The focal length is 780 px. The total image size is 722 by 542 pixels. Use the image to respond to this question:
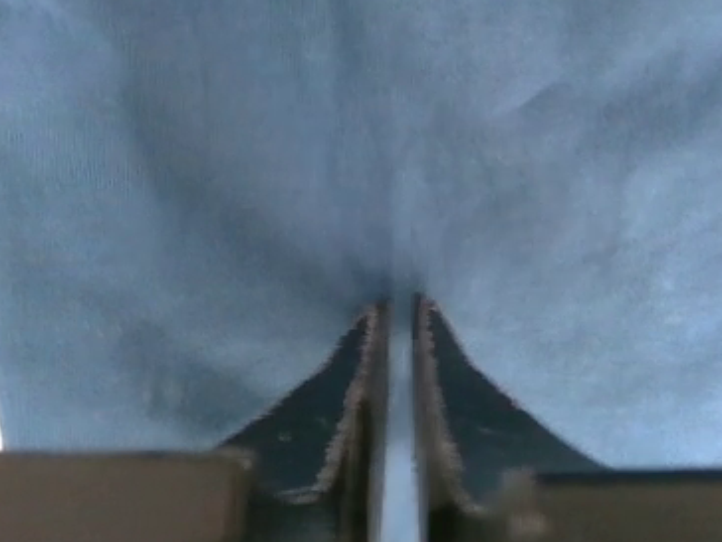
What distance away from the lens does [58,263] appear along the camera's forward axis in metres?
0.125

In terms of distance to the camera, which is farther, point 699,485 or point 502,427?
point 502,427

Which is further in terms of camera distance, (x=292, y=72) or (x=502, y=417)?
(x=292, y=72)

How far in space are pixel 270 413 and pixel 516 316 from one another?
67 mm

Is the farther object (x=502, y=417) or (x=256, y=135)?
(x=256, y=135)

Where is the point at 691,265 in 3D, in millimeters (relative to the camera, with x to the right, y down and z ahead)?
(62, -1, 143)

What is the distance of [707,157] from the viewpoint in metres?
0.133

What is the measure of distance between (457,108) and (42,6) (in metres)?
0.063

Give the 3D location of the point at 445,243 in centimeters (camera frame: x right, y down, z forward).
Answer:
(1.5, -0.5, 13.7)

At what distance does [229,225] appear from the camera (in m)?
0.129

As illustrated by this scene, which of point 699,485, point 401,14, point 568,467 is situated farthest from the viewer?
point 401,14

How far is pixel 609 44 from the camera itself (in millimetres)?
122

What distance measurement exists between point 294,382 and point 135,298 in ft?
0.102

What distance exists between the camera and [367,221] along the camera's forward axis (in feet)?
0.436

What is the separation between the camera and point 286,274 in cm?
13.5

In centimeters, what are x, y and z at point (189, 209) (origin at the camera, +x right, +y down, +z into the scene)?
(-2.7, -1.0, 12.6)

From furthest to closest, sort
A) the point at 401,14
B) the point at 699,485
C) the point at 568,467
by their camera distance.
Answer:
the point at 401,14
the point at 568,467
the point at 699,485

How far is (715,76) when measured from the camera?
128mm

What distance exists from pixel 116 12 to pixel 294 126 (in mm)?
31

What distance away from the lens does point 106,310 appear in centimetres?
13.1

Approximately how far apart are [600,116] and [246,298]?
0.222ft

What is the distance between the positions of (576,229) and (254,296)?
58 mm

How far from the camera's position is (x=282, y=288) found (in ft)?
0.445
